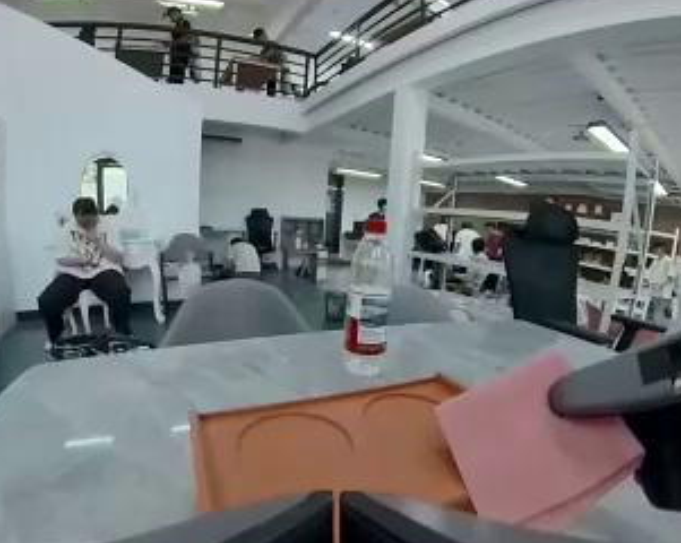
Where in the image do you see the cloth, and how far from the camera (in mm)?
(526, 440), 182 mm

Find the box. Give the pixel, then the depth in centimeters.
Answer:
(299, 440), 22.4 centimeters

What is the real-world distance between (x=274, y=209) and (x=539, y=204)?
452.4 cm

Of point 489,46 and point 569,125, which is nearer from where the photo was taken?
point 489,46

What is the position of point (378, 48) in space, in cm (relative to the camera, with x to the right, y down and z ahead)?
(42.9, -251.1, 358.5)

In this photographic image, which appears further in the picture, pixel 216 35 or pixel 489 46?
pixel 216 35

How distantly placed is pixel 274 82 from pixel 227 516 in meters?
5.562

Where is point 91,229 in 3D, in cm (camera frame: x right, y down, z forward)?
(-182.1, -36.4, 221.0)

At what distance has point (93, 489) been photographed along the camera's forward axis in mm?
214

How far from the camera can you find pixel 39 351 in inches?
76.70

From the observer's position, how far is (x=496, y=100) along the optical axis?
3.521 m

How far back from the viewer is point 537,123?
387.8 cm

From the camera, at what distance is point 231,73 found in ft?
14.502

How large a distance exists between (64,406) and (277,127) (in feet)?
16.211

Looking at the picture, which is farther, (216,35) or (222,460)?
(216,35)

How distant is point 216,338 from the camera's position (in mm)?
733

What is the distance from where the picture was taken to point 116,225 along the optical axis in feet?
8.333

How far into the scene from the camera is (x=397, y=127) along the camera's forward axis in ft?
10.669

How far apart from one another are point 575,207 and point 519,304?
492.3 cm
